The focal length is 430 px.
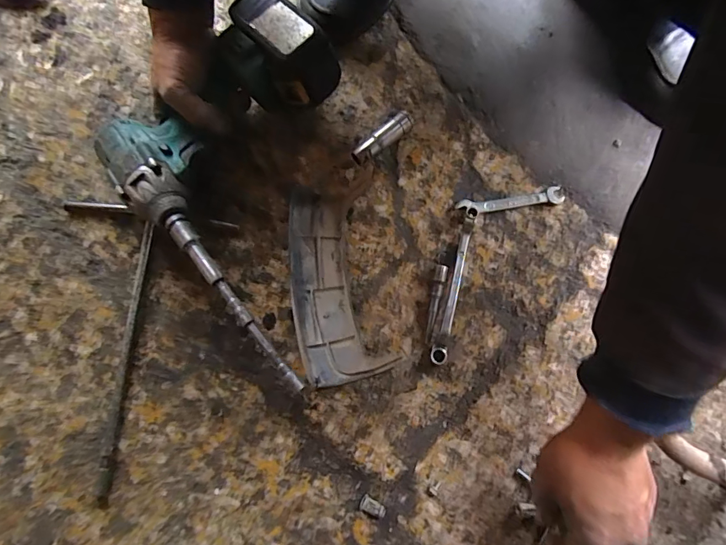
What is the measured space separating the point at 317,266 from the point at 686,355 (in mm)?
314

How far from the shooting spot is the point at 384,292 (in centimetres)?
46.0

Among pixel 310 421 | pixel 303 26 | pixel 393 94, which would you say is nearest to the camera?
pixel 303 26

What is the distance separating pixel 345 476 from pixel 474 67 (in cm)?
47.4

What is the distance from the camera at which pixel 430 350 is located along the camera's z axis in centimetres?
44.8

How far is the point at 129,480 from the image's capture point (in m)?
0.42

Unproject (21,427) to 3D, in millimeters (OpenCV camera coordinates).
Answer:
(-338, 152, 427)

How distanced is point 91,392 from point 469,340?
38.7 centimetres

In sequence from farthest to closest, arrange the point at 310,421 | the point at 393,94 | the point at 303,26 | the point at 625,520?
the point at 393,94 → the point at 310,421 → the point at 303,26 → the point at 625,520

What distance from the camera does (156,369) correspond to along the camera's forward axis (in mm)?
440

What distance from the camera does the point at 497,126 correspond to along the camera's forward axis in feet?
1.62

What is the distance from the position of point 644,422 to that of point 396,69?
42.0cm

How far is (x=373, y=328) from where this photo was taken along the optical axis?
17.87 inches

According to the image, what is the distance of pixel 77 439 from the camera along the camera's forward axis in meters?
0.43

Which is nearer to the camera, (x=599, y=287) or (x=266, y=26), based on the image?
(x=266, y=26)

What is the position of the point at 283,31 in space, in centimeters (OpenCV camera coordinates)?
(-7.5, -22.6, 40.2)

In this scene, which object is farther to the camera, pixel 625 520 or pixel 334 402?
pixel 334 402

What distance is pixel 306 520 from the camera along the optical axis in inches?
16.64

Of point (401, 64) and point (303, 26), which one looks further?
point (401, 64)

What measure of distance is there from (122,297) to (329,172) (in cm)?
25.5

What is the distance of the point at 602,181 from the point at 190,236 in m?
0.44

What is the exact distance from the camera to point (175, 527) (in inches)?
16.46

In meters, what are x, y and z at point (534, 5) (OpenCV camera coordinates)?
(0.210, -0.327, 0.529)
